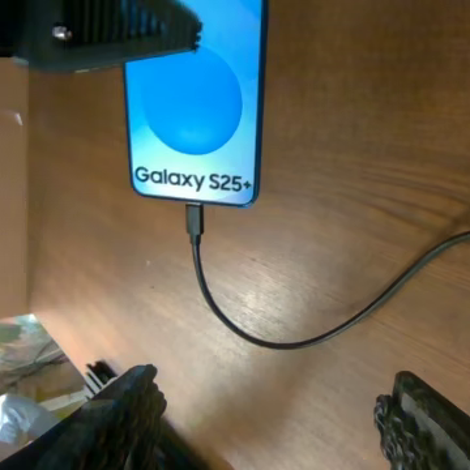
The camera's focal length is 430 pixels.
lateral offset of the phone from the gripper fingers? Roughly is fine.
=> 4 cm to the left.
